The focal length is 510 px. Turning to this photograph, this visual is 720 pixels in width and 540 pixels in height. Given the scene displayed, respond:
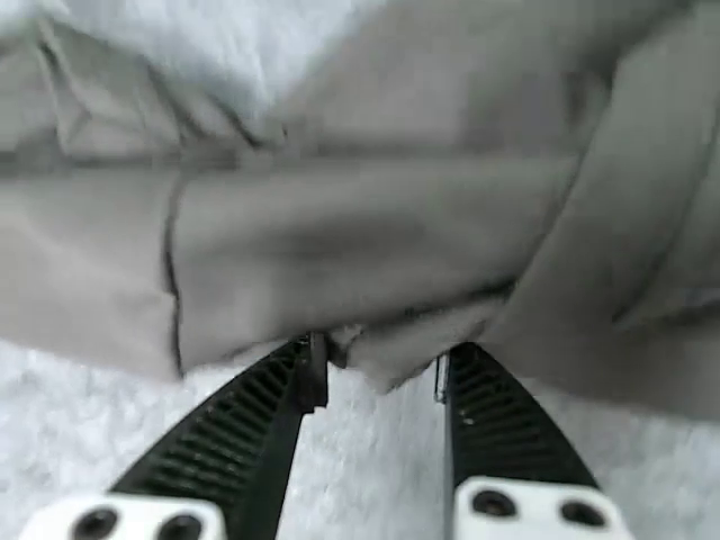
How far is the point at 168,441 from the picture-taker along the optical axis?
9.0 cm

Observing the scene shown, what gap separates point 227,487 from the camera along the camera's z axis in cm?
8.1

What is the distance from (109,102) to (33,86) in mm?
20

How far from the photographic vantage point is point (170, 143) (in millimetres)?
123

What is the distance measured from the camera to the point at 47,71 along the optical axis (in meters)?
0.12

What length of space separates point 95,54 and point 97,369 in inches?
3.42

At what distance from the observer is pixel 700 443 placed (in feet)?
0.53

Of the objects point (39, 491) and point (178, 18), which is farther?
point (39, 491)

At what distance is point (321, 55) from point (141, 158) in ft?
0.17

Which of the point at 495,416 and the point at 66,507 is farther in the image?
the point at 495,416

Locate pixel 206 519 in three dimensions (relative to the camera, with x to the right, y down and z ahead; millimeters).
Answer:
(-19, 35, 71)

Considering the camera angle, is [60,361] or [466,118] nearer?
[466,118]

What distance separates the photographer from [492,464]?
0.09 m

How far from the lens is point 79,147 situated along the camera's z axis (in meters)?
0.12

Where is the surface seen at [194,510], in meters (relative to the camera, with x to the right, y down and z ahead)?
(-0.021, 0.035, 0.072)

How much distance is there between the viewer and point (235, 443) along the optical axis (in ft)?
0.30

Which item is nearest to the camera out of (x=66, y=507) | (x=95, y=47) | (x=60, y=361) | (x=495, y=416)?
(x=66, y=507)

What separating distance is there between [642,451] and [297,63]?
0.16 meters

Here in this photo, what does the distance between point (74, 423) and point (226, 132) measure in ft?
0.33

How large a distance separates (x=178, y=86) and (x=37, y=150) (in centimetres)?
3.8

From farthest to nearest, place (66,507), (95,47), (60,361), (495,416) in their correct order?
(60,361) > (95,47) > (495,416) > (66,507)

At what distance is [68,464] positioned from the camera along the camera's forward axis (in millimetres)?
161

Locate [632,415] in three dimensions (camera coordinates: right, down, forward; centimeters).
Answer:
(8.8, 4.7, 15.8)
